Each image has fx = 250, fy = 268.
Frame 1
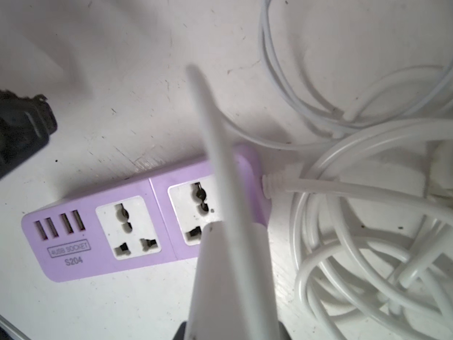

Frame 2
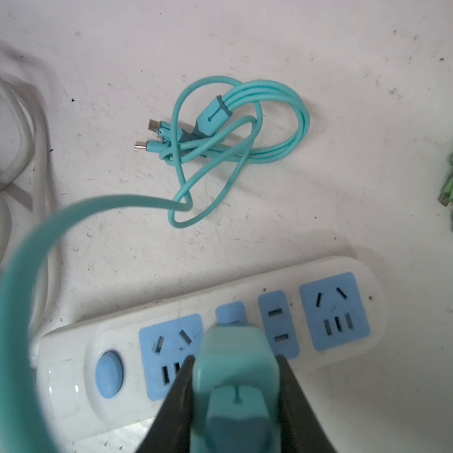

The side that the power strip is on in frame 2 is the right.
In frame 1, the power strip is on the left.
